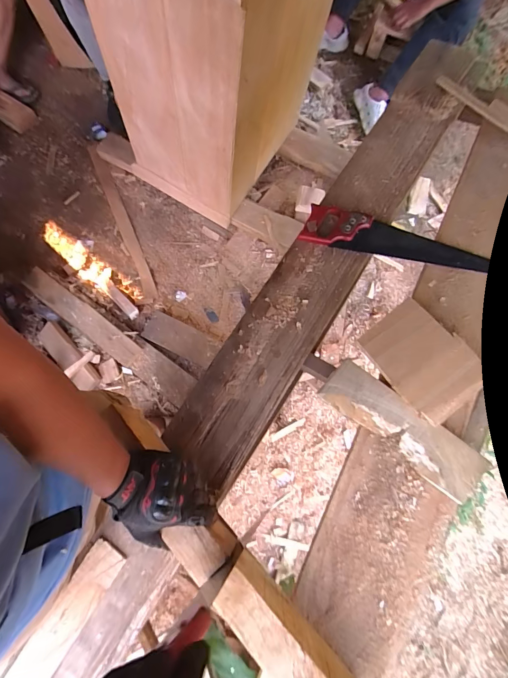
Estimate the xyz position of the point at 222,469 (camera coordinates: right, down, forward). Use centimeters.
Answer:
(-5.8, 23.6, 61.6)

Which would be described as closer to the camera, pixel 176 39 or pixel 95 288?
pixel 176 39

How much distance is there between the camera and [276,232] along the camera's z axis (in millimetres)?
1396

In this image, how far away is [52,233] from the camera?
149.1 cm

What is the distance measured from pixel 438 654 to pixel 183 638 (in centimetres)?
207.3

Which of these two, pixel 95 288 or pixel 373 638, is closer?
pixel 373 638

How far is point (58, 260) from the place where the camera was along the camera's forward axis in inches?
57.11

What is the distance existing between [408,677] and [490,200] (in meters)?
2.107

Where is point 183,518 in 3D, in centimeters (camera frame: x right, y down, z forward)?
(-9.7, 24.7, 46.7)

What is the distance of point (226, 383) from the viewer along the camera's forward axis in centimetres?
66.2

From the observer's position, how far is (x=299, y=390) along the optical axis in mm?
1297

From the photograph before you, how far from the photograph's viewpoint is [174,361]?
4.409 feet

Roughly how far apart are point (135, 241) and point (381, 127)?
1087 mm

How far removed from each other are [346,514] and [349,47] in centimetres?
202.9

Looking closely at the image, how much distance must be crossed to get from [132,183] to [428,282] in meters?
1.371

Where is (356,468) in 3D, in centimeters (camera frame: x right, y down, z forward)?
(18.3, 23.2, 60.8)

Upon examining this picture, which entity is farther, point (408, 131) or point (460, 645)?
point (460, 645)

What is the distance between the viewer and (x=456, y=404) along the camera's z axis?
585 mm

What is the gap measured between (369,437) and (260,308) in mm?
321

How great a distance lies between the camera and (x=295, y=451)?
52.03 inches

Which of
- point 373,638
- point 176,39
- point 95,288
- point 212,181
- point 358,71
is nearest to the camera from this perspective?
point 373,638

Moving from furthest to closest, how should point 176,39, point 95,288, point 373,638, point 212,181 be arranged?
point 95,288 > point 212,181 > point 176,39 > point 373,638

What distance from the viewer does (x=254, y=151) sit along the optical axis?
116.8 centimetres
